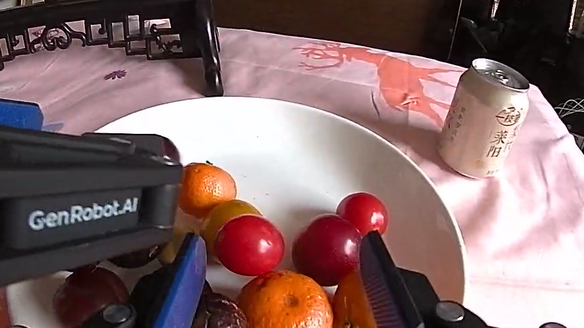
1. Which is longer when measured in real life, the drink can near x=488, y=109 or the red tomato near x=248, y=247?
drink can
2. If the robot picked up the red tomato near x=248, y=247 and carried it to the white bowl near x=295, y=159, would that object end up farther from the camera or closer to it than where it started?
farther
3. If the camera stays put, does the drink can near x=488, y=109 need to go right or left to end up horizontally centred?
left
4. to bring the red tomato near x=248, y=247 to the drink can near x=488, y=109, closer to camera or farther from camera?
farther
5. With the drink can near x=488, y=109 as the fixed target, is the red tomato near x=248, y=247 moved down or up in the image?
up
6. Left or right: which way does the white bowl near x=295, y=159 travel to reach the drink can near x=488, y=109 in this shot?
right
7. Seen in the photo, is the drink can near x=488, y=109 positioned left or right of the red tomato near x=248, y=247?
right
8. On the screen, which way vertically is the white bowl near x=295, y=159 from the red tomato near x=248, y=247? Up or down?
up
